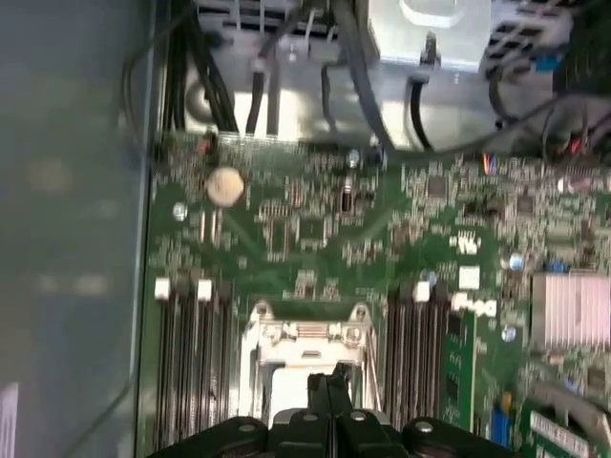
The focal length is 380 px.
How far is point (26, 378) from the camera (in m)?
0.102
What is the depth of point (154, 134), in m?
0.206
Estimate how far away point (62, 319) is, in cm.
12.1
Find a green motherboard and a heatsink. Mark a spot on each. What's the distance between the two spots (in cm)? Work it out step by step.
Green motherboard: at (452, 277), depth ≈ 22.4 cm
Heatsink: at (571, 302), depth ≈ 22.1 cm
Gap across the image ≈ 7.1 cm
Depth gap = 22.4 − 22.1 = 0.3 cm
Straight-line distance = √(gap across the image² + depth gap²) = √(7.1² + 0.3²) = 7.1 cm
